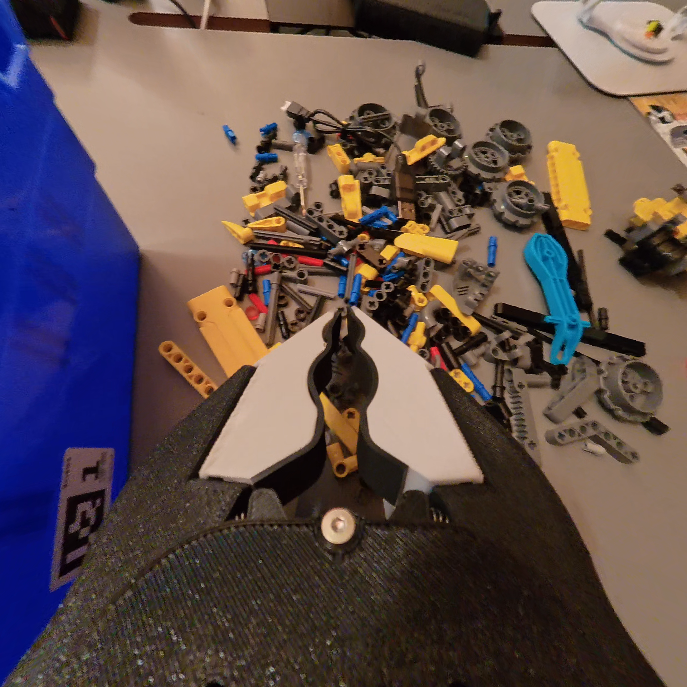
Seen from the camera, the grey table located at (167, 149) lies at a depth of 20.2 cm.
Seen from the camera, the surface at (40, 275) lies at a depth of 8.8 cm.
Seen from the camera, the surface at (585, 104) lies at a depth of 28.8 cm.
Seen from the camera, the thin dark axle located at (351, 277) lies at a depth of 17.4 cm.
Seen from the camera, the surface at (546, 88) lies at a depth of 28.9 cm.
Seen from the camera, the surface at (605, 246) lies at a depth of 22.4 cm.
